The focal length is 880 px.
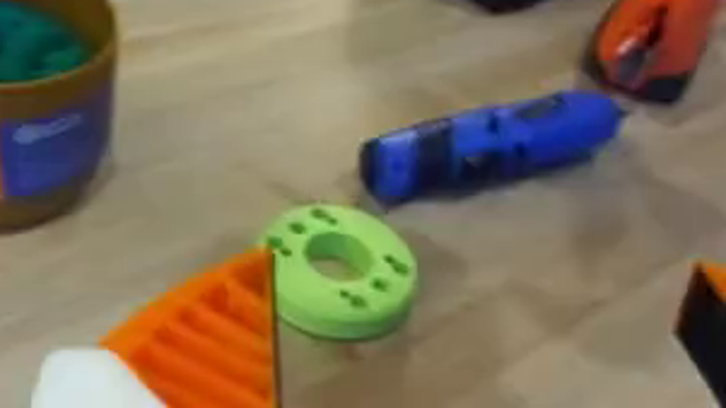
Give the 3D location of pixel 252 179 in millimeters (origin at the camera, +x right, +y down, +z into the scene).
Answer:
(-69, -15, 541)

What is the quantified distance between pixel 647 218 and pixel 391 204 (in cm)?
17.7

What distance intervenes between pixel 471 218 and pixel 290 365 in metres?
0.179

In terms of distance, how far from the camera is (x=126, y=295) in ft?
1.452

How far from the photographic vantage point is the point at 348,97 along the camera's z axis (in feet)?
2.095

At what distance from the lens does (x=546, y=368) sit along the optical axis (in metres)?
0.473

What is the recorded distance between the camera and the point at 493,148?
56.5 centimetres

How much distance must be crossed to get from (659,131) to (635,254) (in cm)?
16.4

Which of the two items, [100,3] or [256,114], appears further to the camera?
[256,114]

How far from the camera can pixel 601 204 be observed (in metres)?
0.604

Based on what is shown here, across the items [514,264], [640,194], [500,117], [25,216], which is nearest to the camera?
[25,216]

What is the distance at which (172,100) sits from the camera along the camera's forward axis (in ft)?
1.926

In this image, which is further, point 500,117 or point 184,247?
point 500,117

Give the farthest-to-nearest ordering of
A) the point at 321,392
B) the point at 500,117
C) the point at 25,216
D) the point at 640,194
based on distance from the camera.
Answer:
1. the point at 640,194
2. the point at 500,117
3. the point at 25,216
4. the point at 321,392

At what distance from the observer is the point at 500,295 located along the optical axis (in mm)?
510

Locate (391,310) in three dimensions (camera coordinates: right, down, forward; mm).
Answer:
(14, 55, 454)

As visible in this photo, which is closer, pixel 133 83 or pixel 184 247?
pixel 184 247

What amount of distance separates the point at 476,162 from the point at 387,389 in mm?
181

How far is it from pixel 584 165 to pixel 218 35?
286mm

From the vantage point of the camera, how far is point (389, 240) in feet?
1.612

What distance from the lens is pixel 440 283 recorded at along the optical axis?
1.657ft

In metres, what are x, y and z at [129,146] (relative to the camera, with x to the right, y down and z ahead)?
(-0.146, -0.036, 0.539)

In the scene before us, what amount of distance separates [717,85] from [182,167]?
480 millimetres
